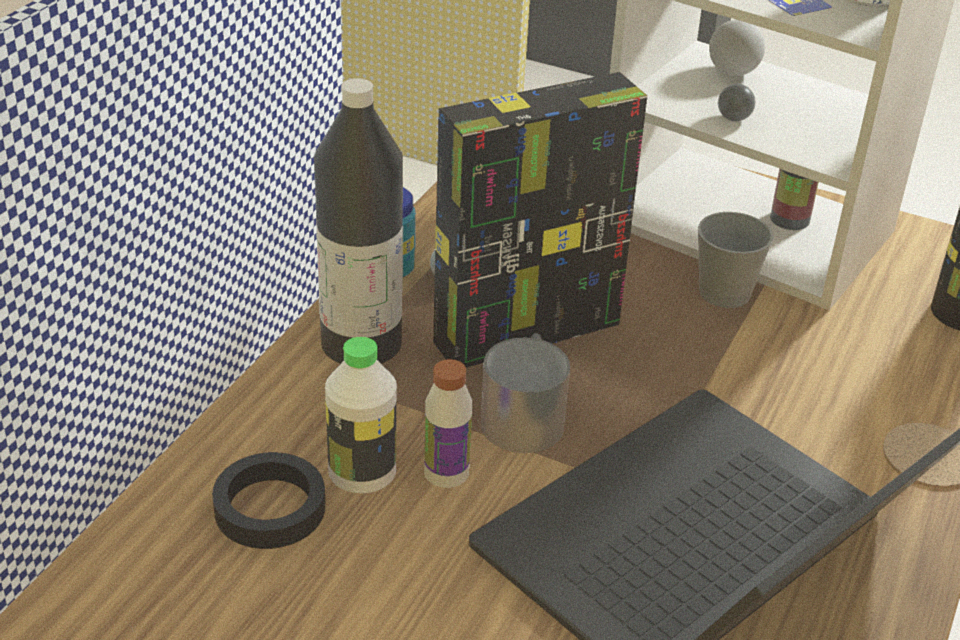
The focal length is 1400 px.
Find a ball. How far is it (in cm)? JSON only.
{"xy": [737, 48], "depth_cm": 165.0}
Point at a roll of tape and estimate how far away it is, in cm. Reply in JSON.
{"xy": [269, 528], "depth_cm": 126.5}
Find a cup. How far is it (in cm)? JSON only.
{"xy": [728, 268], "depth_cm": 155.7}
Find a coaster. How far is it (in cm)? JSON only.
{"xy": [915, 445], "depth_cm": 141.9}
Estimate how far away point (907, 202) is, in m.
3.10
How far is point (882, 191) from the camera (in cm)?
160.6
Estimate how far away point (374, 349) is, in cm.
127.1
